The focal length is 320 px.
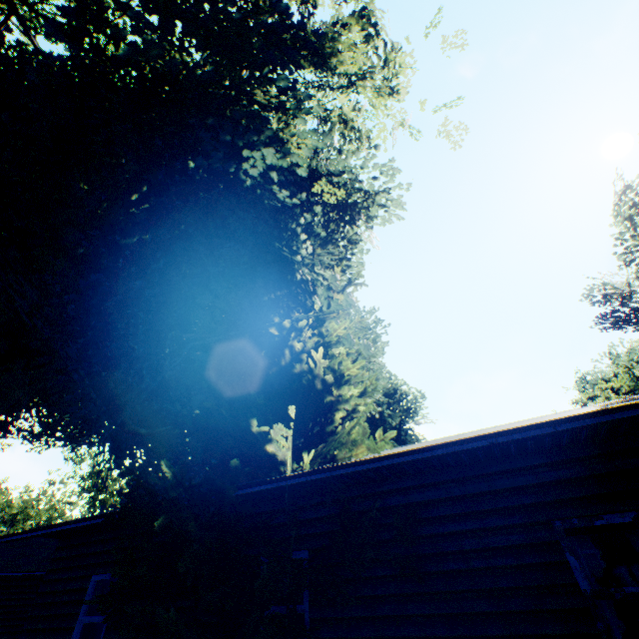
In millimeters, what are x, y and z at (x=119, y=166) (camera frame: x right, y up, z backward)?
(-5042, 3860, -8047)

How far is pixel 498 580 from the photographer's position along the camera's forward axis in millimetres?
4449

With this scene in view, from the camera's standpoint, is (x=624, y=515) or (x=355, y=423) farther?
(x=355, y=423)

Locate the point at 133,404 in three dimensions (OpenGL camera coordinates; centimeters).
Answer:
(-447, -205, -768)

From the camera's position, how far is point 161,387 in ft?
28.3

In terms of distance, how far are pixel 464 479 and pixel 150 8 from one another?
1092cm

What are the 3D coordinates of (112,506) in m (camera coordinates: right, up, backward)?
(-13.76, -12.43, -21.22)

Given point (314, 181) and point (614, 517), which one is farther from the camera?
point (314, 181)

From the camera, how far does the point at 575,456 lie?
482 cm

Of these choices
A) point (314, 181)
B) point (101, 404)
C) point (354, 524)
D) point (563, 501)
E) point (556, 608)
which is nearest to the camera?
point (556, 608)

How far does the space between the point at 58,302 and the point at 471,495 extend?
319 inches

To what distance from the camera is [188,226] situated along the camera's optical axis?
343 inches

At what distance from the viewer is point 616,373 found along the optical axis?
60094mm

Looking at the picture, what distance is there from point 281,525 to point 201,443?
3.47 m

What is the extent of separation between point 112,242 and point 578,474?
11.9 m

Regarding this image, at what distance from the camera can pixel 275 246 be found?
8.30m

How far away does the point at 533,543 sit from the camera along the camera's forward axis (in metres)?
4.50

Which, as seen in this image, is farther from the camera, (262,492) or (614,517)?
(262,492)

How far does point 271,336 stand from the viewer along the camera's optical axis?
945cm

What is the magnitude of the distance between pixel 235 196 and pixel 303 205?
7.02 feet

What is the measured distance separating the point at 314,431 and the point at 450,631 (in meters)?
4.97

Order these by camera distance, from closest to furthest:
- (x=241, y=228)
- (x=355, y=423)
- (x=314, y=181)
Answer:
(x=355, y=423) → (x=241, y=228) → (x=314, y=181)

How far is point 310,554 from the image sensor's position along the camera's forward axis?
19.0 feet
